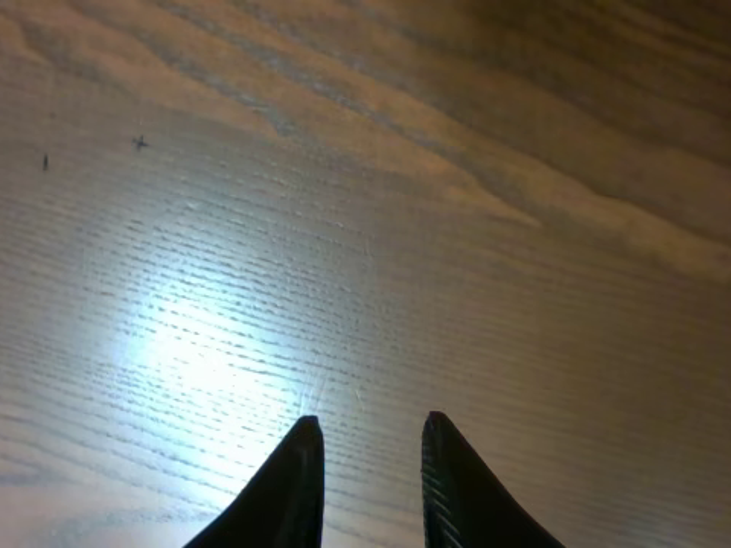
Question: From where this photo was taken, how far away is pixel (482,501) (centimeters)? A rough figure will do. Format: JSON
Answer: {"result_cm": 6}

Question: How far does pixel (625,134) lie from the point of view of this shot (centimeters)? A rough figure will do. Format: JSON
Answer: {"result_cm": 20}

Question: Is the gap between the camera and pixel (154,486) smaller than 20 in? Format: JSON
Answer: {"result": true}

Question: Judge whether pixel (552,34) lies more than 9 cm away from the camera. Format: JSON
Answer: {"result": true}

